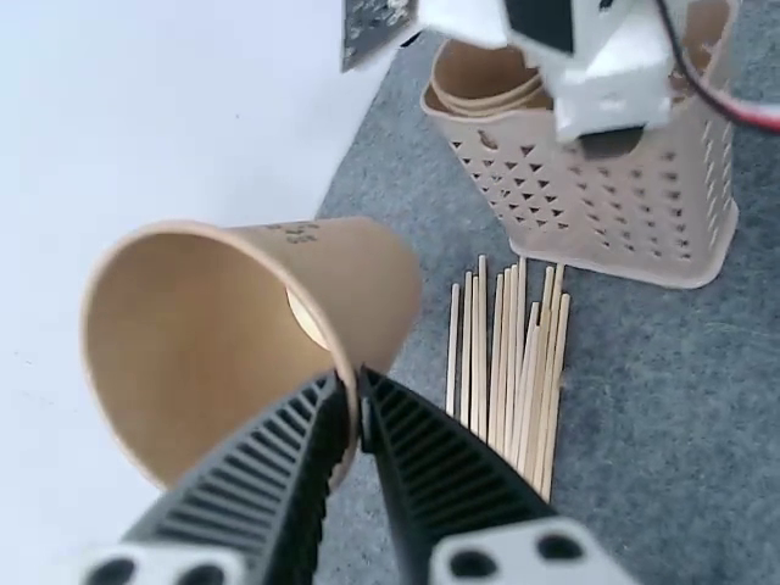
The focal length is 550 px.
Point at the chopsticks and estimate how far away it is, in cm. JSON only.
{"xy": [506, 354], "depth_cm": 35.9}
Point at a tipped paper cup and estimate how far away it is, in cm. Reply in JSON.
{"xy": [196, 343], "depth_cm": 17.9}
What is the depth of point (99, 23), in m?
0.412
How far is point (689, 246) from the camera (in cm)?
29.3
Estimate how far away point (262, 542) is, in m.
0.079
